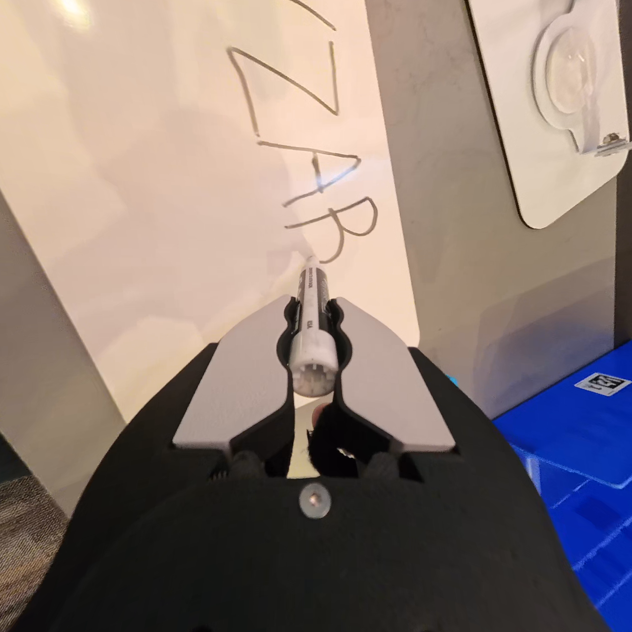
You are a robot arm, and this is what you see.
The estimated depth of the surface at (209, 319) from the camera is 6.9 inches.
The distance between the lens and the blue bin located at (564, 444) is 9.1 inches.
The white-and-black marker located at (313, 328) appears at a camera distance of 3.9 inches.
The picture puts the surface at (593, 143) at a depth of 10.1 inches.
